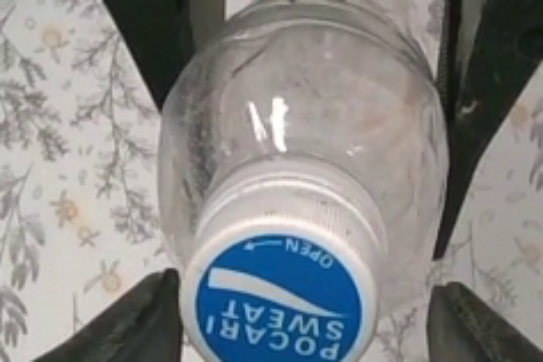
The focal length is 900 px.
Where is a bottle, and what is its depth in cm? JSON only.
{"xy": [301, 159], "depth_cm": 14.9}
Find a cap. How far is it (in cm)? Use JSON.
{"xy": [280, 296], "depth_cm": 13.1}
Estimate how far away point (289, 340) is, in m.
0.13
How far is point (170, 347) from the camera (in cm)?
14.0
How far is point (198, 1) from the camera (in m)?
0.20
